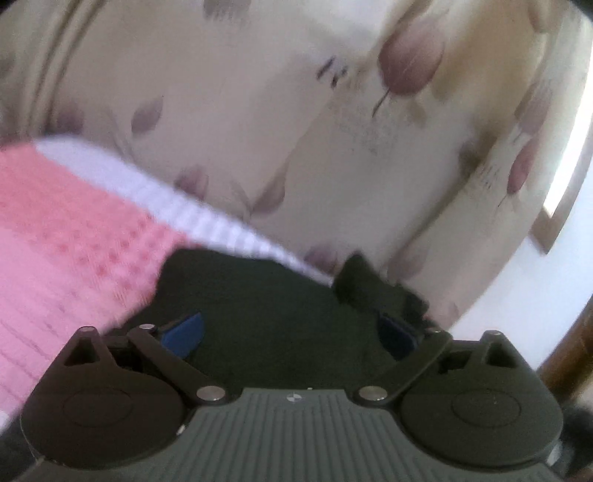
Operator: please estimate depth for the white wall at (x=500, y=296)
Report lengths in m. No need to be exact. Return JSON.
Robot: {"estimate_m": 0.50}
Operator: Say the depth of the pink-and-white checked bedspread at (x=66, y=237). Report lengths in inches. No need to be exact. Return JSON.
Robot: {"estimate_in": 8}
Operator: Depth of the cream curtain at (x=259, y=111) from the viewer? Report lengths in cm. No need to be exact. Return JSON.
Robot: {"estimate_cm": 37}
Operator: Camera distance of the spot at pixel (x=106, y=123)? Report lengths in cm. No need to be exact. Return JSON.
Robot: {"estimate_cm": 36}
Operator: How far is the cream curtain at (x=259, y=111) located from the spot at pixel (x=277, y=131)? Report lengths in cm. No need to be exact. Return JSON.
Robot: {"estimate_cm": 4}
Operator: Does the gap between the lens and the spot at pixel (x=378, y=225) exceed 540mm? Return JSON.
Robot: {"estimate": false}
